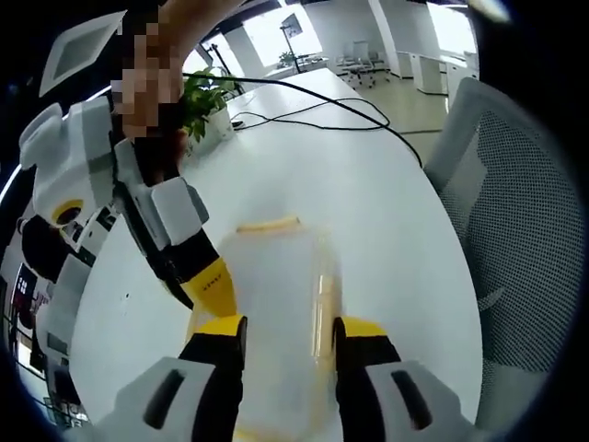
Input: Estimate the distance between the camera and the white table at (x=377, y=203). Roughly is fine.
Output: 24cm
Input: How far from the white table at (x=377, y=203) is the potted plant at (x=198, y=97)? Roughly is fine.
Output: 60cm
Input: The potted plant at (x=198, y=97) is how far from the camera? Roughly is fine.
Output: 46cm
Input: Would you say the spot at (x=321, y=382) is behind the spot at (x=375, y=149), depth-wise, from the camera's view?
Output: No
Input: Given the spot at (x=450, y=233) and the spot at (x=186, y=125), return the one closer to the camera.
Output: The spot at (x=450, y=233)
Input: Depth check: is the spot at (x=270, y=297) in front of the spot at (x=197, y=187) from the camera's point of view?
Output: Yes
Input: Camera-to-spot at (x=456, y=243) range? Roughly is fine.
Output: 16cm
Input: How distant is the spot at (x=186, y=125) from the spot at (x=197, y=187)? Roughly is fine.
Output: 24cm
